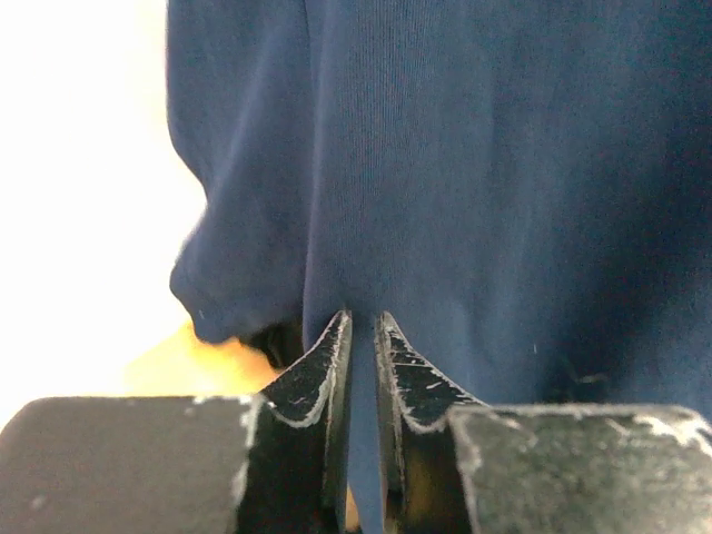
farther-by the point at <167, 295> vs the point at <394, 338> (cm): 21.8
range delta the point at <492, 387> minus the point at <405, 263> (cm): 4.5
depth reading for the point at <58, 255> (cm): 34.0
